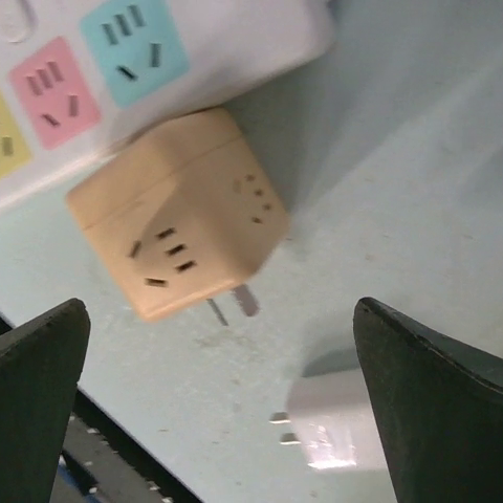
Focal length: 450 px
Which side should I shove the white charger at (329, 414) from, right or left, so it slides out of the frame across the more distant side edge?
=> right
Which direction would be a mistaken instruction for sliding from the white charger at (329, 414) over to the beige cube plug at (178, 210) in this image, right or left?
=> right
